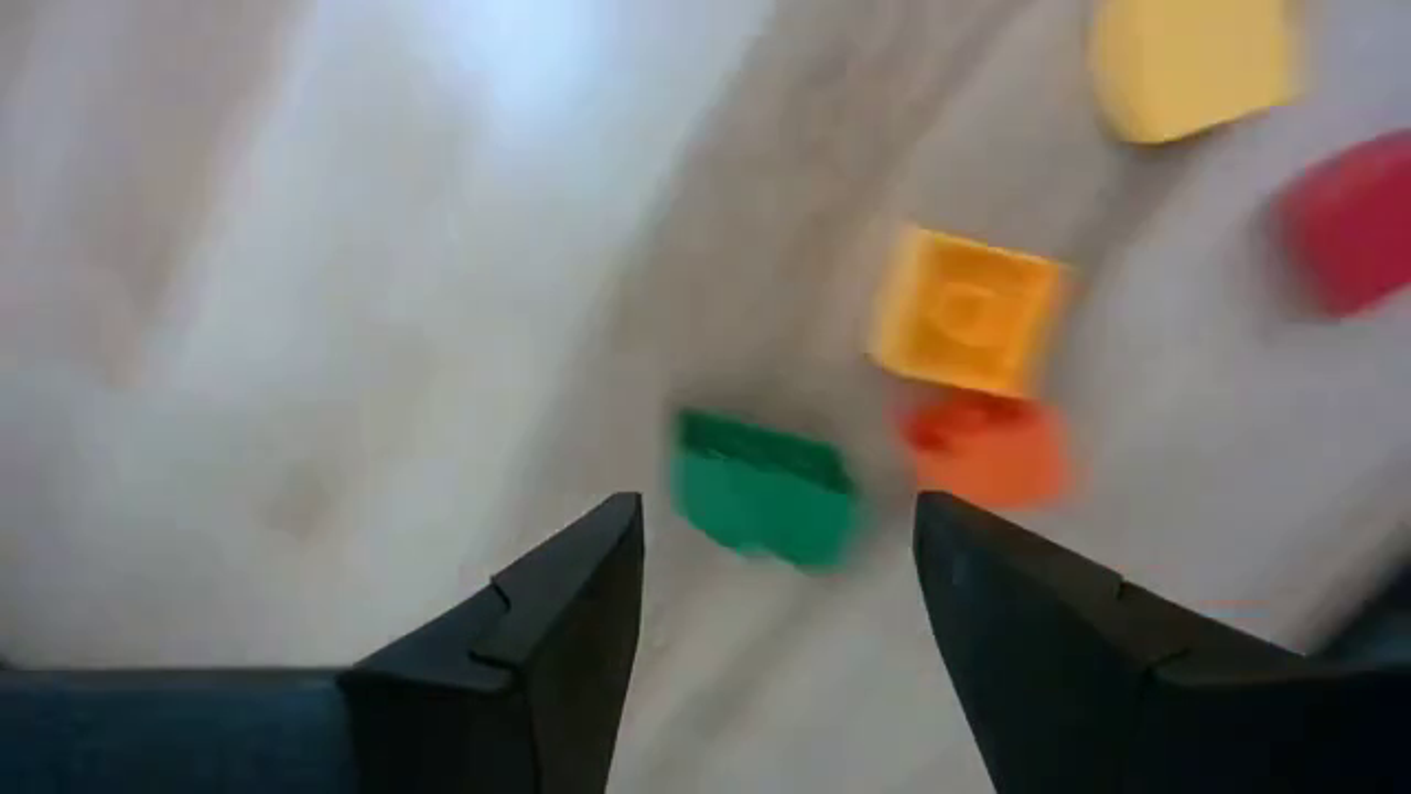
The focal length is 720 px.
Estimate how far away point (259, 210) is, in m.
0.17
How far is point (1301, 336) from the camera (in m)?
0.18
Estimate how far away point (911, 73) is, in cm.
16.1
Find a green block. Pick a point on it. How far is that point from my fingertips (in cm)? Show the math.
Where the fingertips would meet: at (778, 529), depth ~ 11.0 cm
Green block: at (763, 486), depth ~ 17.3 cm
Ahead = object depth - fingertip depth = 17.3 - 11.0 = 6.3 cm
Right of the fingertips ~ 0.2 cm
Down from the fingertips ~ 0.1 cm
Distance = sqrt(ahead**2 + right**2 + down**2) = sqrt(6.3**2 + 0.2**2 + 0.1**2) = 6.3 cm
